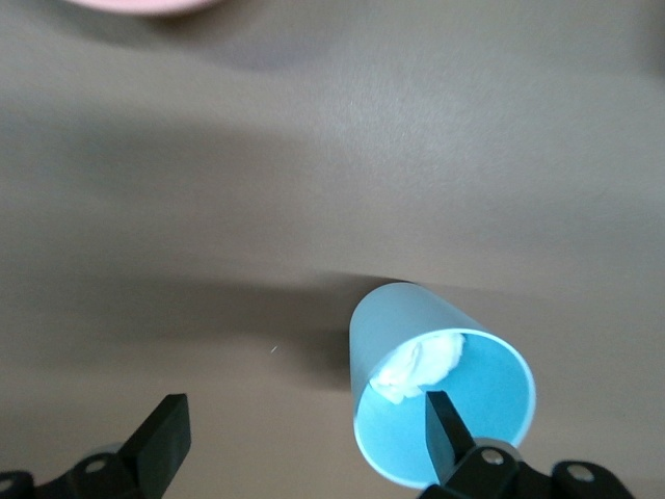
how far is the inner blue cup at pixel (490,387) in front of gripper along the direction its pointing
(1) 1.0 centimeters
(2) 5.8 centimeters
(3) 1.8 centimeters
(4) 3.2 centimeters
4
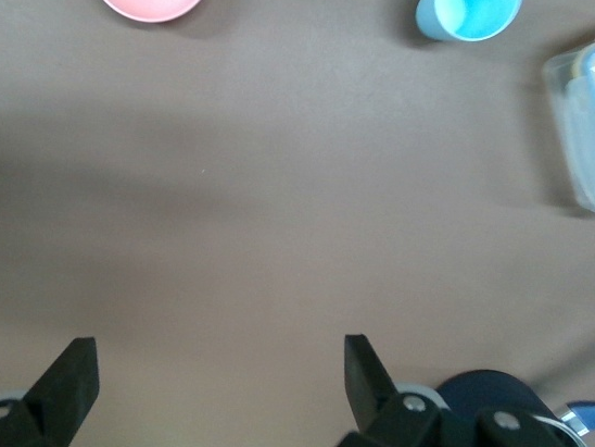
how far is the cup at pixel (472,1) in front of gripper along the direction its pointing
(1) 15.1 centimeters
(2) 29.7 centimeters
2
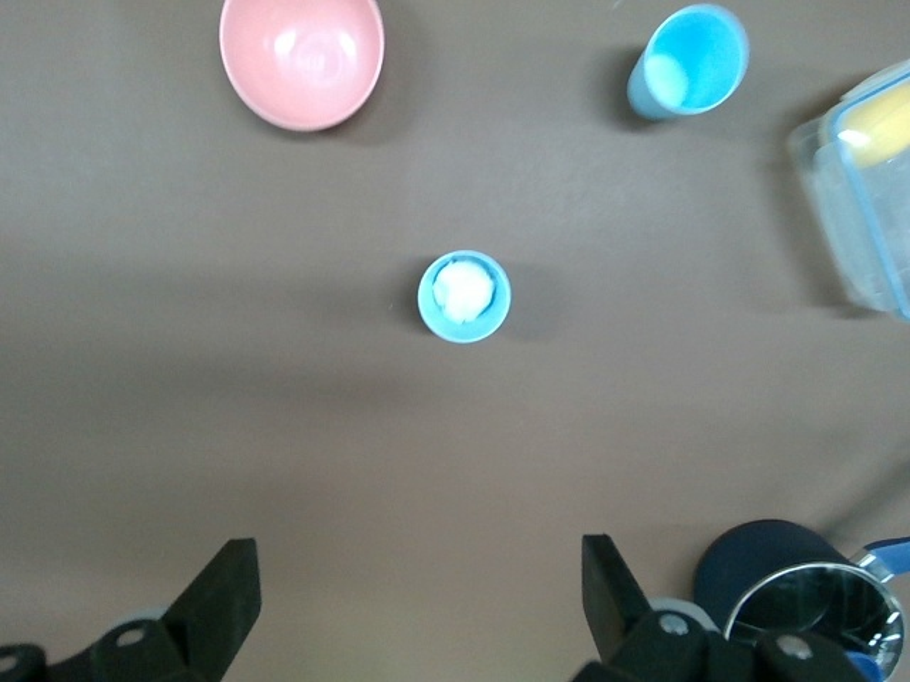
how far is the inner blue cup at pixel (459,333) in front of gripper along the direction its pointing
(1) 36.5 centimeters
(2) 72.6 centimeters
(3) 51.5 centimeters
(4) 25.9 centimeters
1
